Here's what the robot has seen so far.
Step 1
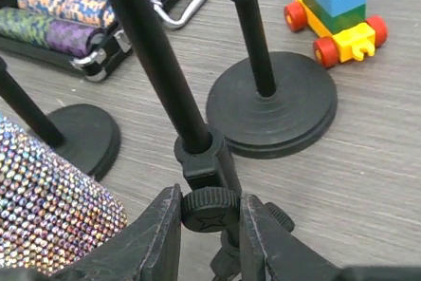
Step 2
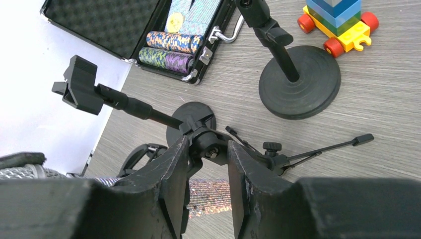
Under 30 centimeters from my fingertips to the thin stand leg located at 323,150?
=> Yes
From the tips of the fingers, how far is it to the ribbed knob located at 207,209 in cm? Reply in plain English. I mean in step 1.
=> From the fingertips, the distance to the ribbed knob located at 207,209 comes to 0.8 centimeters.
